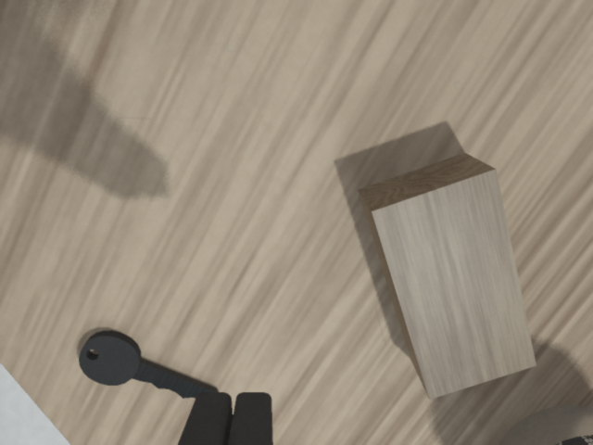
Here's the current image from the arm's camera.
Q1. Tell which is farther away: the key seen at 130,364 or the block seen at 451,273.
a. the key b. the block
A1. a. the key

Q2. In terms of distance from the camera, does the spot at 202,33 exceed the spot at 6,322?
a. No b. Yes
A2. a. No

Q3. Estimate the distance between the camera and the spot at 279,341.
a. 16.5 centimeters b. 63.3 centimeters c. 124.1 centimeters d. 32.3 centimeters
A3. a. 16.5 centimeters

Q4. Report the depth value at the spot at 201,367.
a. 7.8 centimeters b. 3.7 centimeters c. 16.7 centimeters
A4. c. 16.7 centimeters

